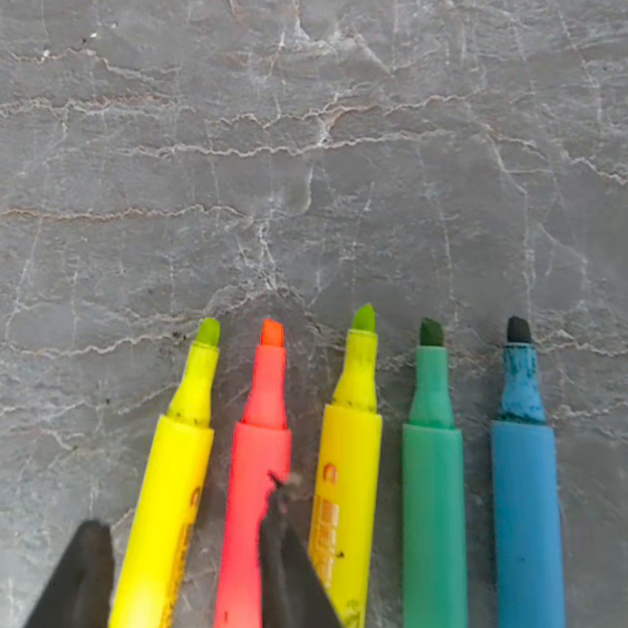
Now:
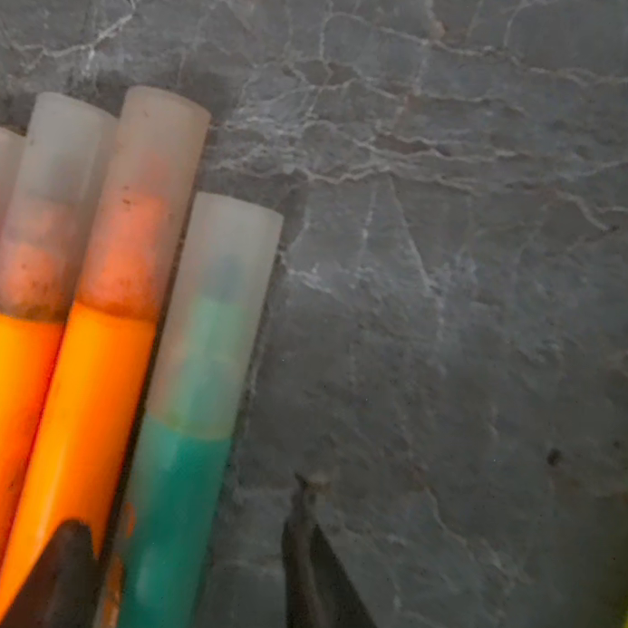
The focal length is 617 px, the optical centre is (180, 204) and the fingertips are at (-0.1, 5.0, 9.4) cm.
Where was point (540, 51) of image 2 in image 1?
[27, 339]
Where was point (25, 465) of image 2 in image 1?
out of view
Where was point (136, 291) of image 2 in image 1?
out of view
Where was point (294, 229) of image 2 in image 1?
out of view
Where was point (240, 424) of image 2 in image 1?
out of view
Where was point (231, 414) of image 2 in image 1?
out of view
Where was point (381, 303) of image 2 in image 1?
out of view
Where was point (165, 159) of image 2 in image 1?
out of view
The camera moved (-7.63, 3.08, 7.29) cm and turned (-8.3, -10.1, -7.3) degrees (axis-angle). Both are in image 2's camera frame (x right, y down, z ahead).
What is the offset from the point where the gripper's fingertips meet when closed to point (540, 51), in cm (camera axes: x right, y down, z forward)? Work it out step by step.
In image 1: (27, 339)
Lens distortion: small
Without the rotation = (27, 339) rotated by (8.3, 10.1, 7.3) degrees = (131, 232)
Parallax in x = 131 - 540 = -409 px
Pixels from centre = 131 - 180 = -49 px
Depth = (focal length * move right - pixels from centre * move ahead) / parallax = (617 * (-7.63) - (-49) * 7.29) / (-409) = (-4707.71 - (-357.21)) / (-409) = -4350.5 / (-409) = 10.6 cm
Right of the camera = (x - centre x) * depth / focal length = (540 - 180) * 10.6 / 617 = 6.2 cm
Down from the camera = (y - centre y) * depth / focal length = (51 - 204) * 10.6 / 617 = -2.6 cm
From the fingertips = (right, down, depth) - fingertips = (6.2, -2.6, 10.6) - (-0.1, 5.0, 9.4) = (6.3, -7.6, 1.2) cm
Would closing now pinch that exact spot? no
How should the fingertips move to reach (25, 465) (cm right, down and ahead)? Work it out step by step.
In image 1: out of view, so can't triangulate
Depth by eye: about 10.4 cm
Right of the camera: about -2.6 cm
Down from the camera: about 4.1 cm
From the fingertips = (right, down, depth) - fingertips = (-2.6, 4.1, 10.4) - (-0.1, 5.0, 9.4) = (-2.5, -0.9, 1.0) cm
Would closing now pinch that exact spot? maybe
